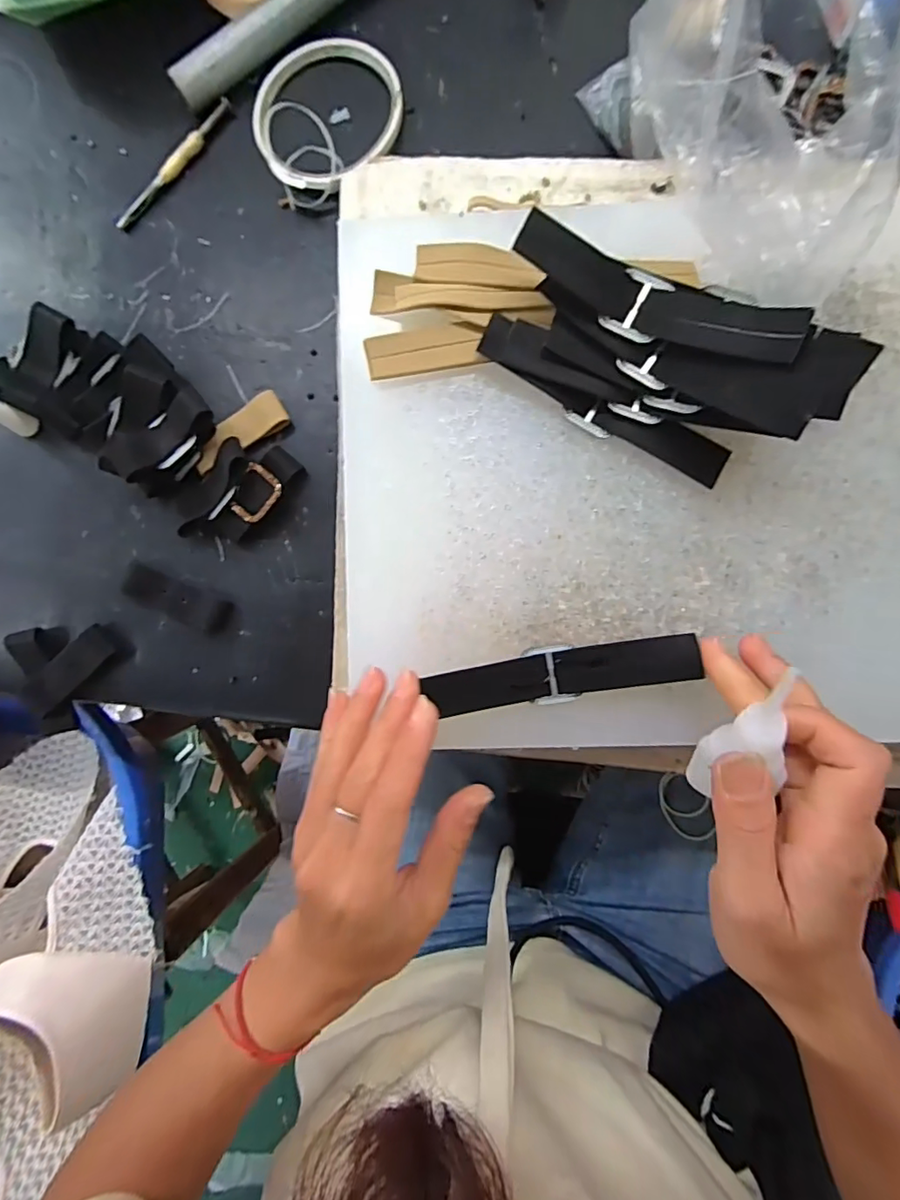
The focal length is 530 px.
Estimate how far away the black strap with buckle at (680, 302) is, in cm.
22.8
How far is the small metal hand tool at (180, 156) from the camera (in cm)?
30.8
